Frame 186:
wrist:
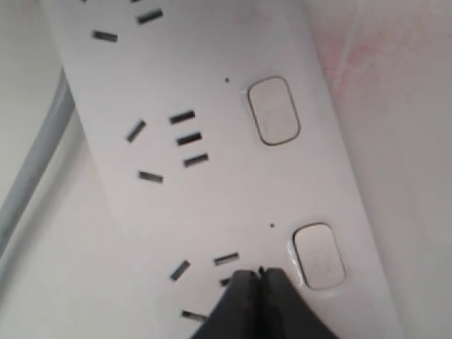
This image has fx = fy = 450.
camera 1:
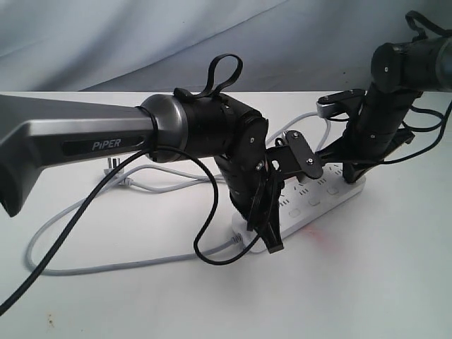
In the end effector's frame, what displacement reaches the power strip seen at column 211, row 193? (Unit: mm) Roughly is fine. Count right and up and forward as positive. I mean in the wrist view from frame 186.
(-13, 32, 11)
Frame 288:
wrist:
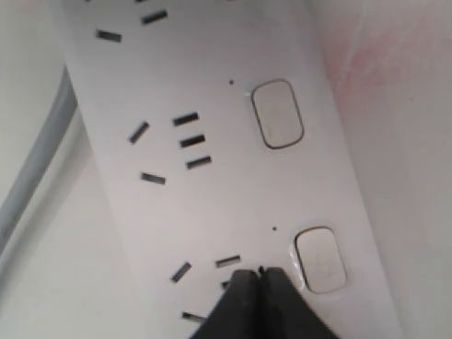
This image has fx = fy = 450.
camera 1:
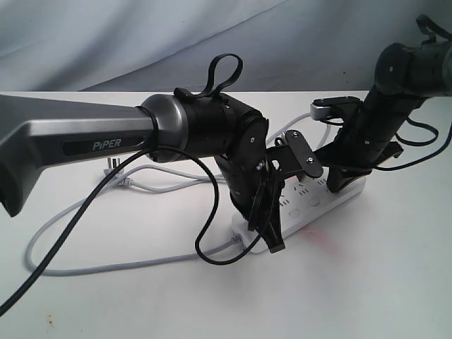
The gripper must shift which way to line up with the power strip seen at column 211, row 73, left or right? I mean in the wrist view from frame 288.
left
